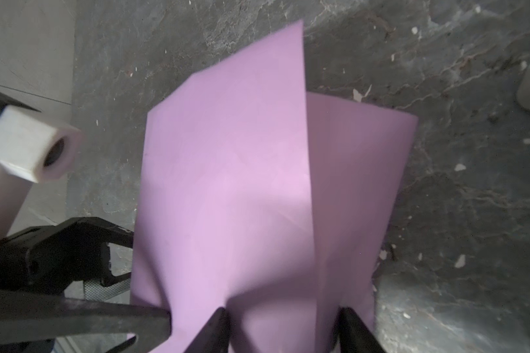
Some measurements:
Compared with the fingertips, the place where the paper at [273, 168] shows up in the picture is higher.
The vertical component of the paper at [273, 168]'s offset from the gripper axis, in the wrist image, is 0.063m up.
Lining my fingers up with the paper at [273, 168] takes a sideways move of 0.003m to the left.
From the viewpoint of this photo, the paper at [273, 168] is 0.069m away.
